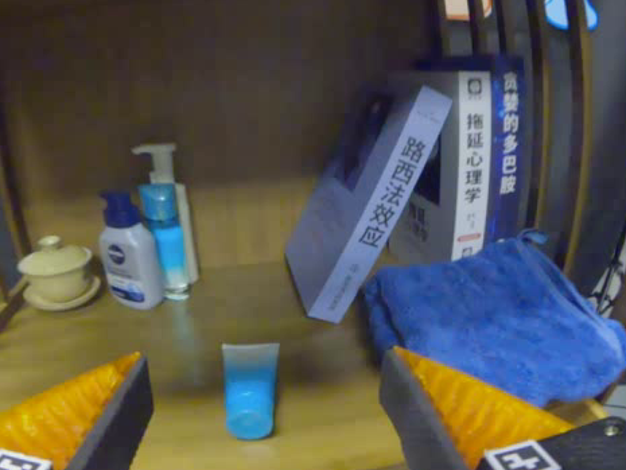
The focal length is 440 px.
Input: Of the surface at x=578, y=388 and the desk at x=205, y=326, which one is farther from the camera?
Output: The desk at x=205, y=326
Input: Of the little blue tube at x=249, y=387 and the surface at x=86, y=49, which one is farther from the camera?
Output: The surface at x=86, y=49
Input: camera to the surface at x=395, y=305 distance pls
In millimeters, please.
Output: Approx. 320 mm
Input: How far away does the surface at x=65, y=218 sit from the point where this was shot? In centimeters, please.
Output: Approx. 47.0 cm
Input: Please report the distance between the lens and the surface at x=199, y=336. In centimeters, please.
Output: Approx. 38.8 cm
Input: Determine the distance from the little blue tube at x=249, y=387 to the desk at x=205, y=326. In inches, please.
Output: Approx. 5.4 in
